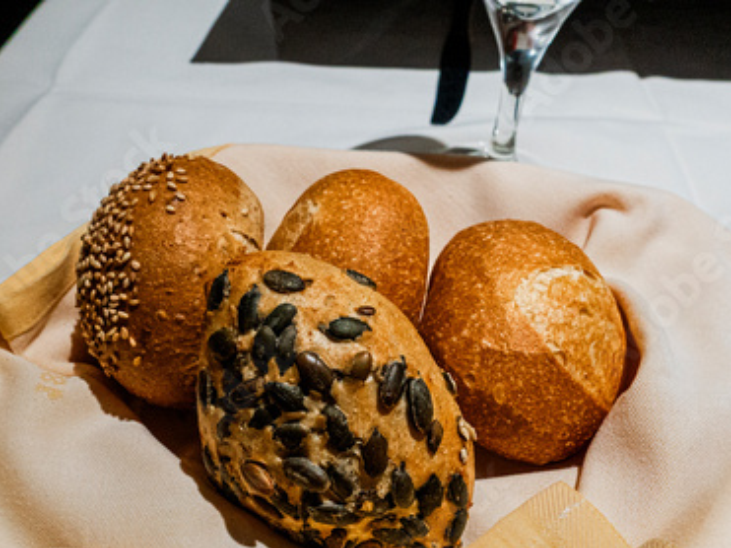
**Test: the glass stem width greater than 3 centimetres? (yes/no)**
No

